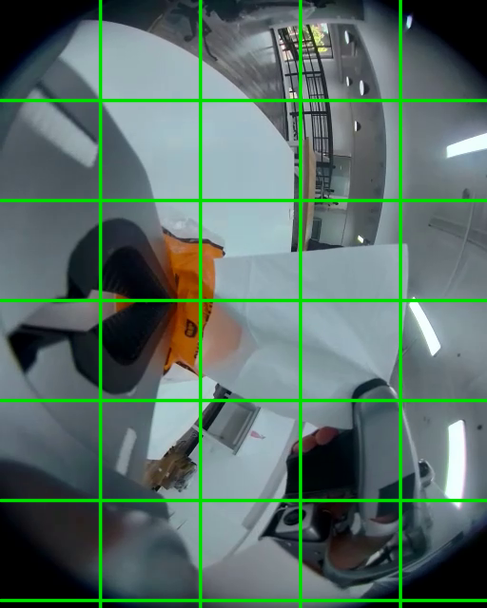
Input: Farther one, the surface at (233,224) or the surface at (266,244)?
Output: The surface at (266,244)
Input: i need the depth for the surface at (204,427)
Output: 174 cm
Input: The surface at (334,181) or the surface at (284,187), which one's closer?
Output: The surface at (284,187)
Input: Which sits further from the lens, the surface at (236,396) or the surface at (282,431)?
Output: The surface at (236,396)
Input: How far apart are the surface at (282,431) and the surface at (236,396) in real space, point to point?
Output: 91 cm
